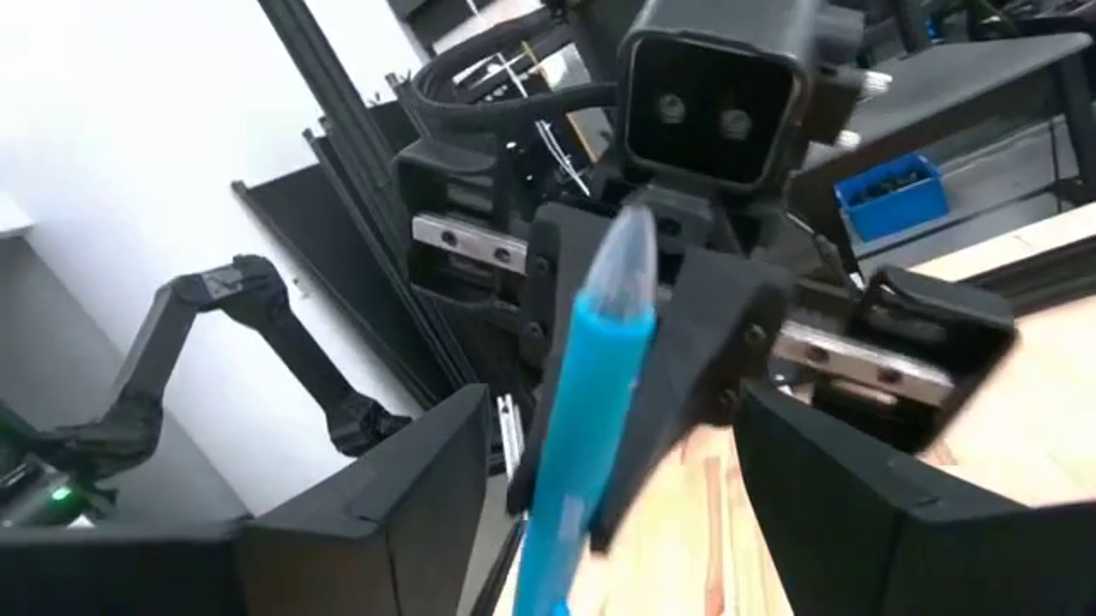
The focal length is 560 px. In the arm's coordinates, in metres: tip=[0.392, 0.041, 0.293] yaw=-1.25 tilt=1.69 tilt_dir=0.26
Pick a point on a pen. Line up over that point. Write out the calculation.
Pen: at (591, 402)
Going straight down, the gripper lands at: (624, 429)
Error right in the picture: about -0.002 m
Error up in the picture: about -0.013 m (measured in the arm's xy plane; from this camera angle, the point appears above the landing spot)
Picture right, in the arm's axes = (cos(yaw), sin(yaw)) = (cos(-1.25), sin(-1.25)) = (0.315, -0.949)
Picture up, in the arm's axes = (-sin(yaw), cos(yaw)) = (0.949, 0.315)
Move = error right * picture right + error up * picture up = -0.002 * (0.315, -0.949) + (-0.013) * (0.949, 0.315) = (-0.013, -0.002) m
New position = tip + move = (0.392, 0.041) + (-0.013, -0.002) = (0.379, 0.039) m
Distance to move = sqrt((-0.013)^2 + (-0.002)^2) = 0.013 m
Already lined up (within 0.02 m)? 0.013 < 0.02, so yes
